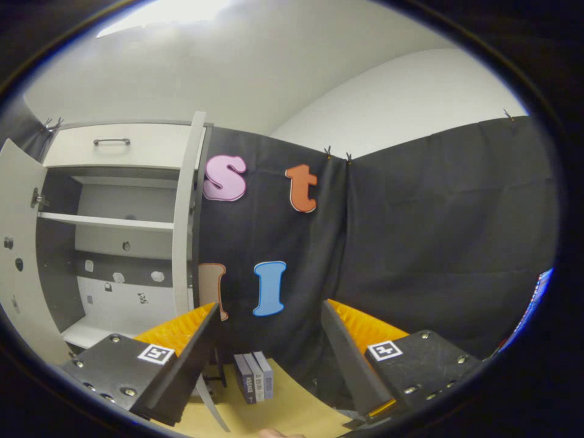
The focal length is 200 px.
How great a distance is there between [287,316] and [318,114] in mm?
1863

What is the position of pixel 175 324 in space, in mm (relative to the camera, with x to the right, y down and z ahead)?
(-76, 81, 95)

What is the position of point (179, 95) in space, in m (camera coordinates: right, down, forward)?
(-1.069, -1.429, 1.321)

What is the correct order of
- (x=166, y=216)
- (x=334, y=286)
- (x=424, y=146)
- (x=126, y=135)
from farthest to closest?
1. (x=334, y=286)
2. (x=424, y=146)
3. (x=166, y=216)
4. (x=126, y=135)

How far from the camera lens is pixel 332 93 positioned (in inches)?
58.67

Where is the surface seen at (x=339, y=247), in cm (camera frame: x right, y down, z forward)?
(23.4, 15.4, 91.3)

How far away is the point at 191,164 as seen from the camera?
18.9 cm

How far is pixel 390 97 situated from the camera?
0.993m

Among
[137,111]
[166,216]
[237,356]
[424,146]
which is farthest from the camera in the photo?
[137,111]

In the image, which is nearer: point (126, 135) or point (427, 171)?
point (126, 135)

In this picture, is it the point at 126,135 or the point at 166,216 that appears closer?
the point at 126,135

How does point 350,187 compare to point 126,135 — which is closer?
point 126,135

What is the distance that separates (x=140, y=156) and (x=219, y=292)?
63.0 cm

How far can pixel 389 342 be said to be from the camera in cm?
7.3

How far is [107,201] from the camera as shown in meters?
0.456

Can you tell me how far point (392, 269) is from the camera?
694 mm

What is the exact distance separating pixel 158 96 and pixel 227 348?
7.918 ft

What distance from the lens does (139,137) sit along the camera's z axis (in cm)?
32.8

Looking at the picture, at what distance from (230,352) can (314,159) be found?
1.186 meters

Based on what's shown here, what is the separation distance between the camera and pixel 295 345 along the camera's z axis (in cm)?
79.6

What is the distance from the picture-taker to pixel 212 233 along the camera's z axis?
2.315 feet

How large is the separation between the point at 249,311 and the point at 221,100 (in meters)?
2.094

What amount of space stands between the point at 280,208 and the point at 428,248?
0.643 m
